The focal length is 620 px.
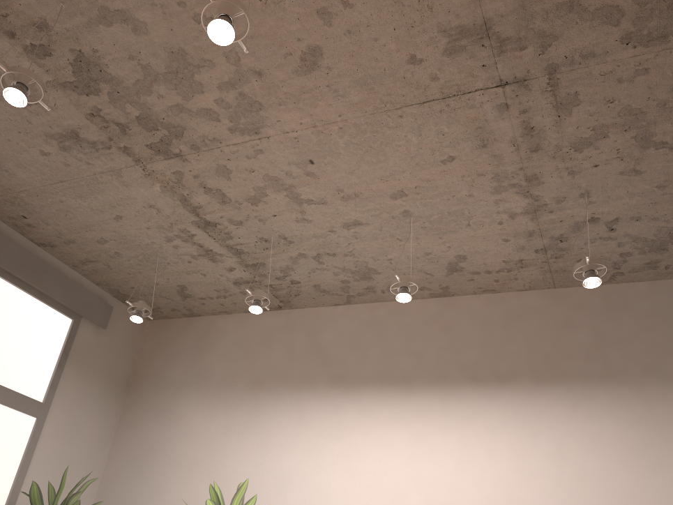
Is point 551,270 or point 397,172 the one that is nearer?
point 397,172

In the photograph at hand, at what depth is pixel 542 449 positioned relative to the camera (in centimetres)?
307

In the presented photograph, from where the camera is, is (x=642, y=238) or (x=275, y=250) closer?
(x=642, y=238)

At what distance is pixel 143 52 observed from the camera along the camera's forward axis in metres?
2.47

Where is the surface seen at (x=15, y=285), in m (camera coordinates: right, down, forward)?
(-1.97, 0.21, 3.78)

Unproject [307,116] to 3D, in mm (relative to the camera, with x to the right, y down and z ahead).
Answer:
(-119, -564, 2637)

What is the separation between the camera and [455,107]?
248 centimetres

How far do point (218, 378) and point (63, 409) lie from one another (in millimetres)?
1018

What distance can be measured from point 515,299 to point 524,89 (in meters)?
1.55

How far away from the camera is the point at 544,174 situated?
8.95ft

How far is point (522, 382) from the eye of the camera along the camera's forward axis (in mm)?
3302

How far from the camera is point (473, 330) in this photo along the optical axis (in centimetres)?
359

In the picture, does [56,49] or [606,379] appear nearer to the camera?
[56,49]

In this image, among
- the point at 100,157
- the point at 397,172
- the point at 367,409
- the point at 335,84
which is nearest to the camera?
the point at 335,84

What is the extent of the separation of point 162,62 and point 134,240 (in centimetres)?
151

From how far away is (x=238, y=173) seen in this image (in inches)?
119

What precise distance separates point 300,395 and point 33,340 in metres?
1.71

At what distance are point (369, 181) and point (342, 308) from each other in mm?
1343

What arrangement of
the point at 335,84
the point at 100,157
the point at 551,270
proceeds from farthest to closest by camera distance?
the point at 551,270 > the point at 100,157 > the point at 335,84

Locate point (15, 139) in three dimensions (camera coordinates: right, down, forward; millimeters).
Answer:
(-1555, -545, 3060)

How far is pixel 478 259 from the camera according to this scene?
3377 mm

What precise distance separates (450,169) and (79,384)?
9.51ft

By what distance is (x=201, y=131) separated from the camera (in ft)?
9.24
